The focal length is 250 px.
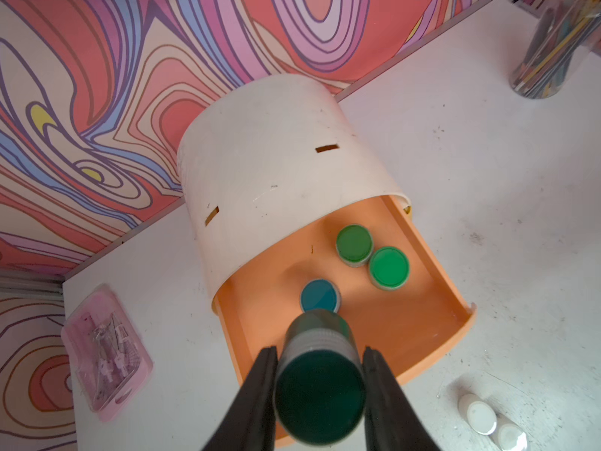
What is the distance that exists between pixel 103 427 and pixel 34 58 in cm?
51.5

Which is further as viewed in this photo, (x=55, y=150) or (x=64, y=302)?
(x=64, y=302)

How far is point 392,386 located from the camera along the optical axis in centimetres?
7.3

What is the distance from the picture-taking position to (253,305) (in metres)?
0.257

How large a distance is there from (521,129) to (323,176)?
0.440 metres

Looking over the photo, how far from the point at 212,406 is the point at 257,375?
41.6 cm

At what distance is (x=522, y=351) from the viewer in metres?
0.319

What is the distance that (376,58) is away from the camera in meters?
0.526

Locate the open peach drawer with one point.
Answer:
(419, 331)

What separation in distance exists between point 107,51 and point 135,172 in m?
0.196

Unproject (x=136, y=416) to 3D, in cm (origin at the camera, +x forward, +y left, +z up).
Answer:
(44.1, 26.4, -29.2)

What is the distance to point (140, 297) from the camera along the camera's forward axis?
51.2 centimetres

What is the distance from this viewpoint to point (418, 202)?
0.419 metres

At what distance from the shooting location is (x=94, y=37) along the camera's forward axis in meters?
0.336

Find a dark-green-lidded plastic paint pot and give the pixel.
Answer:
[319, 393]

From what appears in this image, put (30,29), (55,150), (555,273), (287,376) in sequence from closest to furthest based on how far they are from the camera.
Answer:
1. (287,376)
2. (30,29)
3. (555,273)
4. (55,150)

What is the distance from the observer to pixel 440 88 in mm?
475

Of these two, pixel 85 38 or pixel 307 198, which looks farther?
pixel 85 38

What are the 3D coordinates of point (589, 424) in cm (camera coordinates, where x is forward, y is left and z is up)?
(28.0, -34.9, -22.5)
